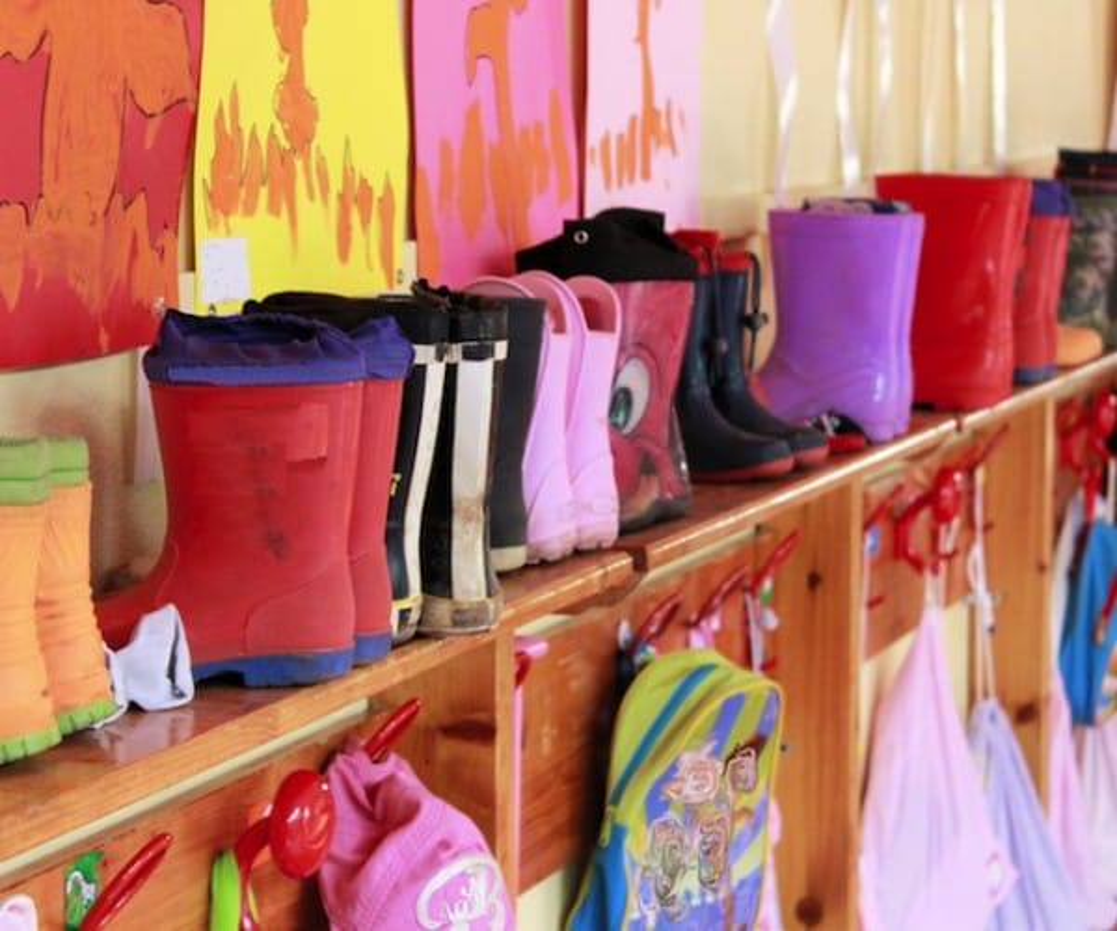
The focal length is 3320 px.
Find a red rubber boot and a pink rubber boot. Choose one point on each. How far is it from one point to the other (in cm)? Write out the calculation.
Red rubber boot: at (255, 494), depth: about 205.8 cm
Pink rubber boot: at (550, 425), depth: about 236.0 cm
Gap in the image plane: about 18.7 cm
Depth gap = 236.0 - 205.8 = 30.2 cm
Distance = sqrt(gap in the image plane^2 + depth gap^2) = sqrt(18.7^2 + 30.2^2) = 35.5 cm
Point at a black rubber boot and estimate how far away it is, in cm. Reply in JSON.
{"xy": [462, 468], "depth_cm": 219.5}
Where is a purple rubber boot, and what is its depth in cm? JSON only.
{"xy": [844, 317], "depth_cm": 289.5}
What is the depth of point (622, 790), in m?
2.70
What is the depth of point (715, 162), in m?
3.06
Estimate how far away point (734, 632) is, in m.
3.02
